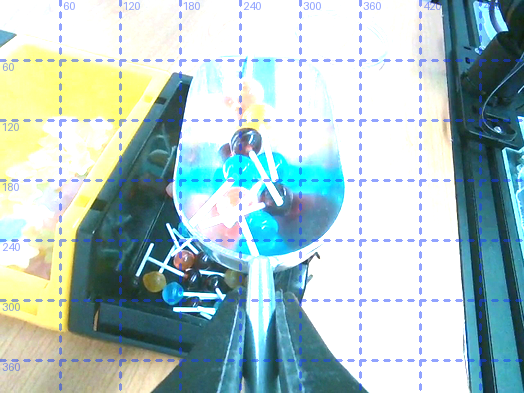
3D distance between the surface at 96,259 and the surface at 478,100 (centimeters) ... 44.8
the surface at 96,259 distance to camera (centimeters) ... 16.9
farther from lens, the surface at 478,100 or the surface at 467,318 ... surface at 478,100
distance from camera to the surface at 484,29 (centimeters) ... 52.7
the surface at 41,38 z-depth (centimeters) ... 36.7
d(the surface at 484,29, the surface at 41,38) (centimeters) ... 65.4
